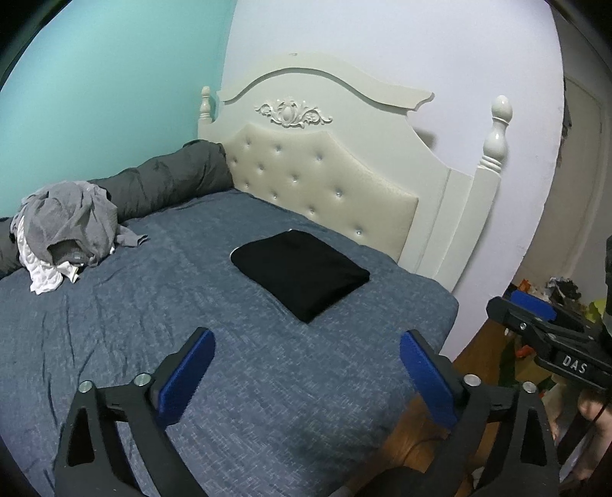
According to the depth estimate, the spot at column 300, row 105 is 66.9 cm from the camera.
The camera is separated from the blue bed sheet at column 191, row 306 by 50.4 cm.
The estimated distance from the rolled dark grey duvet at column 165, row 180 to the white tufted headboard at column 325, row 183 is 70.3 cm.
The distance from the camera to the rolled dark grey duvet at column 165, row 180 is 86.1 cm.
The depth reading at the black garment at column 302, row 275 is 57.7 cm.
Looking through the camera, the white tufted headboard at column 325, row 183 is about 73.9 cm away.
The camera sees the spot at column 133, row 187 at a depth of 79.2 cm.
